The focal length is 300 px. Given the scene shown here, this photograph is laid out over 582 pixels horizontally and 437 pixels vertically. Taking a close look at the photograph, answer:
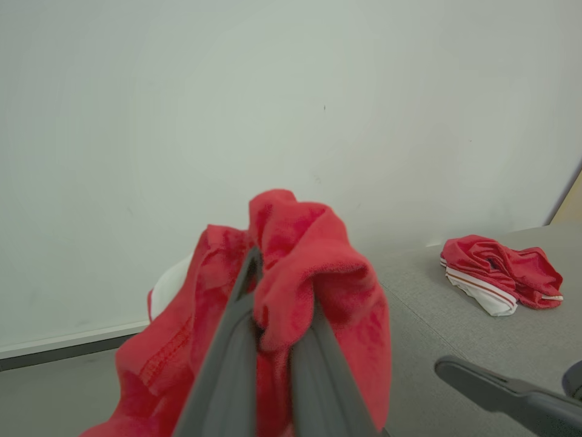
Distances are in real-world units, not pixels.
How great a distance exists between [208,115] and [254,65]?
131 mm

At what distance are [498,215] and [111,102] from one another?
4.661 feet

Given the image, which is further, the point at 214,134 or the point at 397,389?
the point at 214,134

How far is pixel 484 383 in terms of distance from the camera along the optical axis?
12.1 centimetres

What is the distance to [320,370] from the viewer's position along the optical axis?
6.5 centimetres

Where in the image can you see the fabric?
(325,274)

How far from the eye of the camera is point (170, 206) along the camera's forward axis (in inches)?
24.06

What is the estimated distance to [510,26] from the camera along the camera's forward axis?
0.840 meters

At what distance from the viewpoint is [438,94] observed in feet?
2.713

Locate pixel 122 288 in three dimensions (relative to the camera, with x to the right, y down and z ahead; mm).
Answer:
(-386, 160, 636)

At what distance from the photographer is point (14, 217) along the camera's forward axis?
1.568 ft

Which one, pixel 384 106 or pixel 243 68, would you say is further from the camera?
pixel 384 106

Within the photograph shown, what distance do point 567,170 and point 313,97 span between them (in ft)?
4.606

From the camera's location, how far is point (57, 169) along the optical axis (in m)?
0.483

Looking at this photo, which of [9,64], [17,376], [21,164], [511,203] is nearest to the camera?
[9,64]

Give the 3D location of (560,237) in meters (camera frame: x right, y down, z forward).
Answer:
(0.732, 0.051, 0.840)

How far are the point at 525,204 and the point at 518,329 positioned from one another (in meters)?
1.119

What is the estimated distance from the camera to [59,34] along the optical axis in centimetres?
41.6
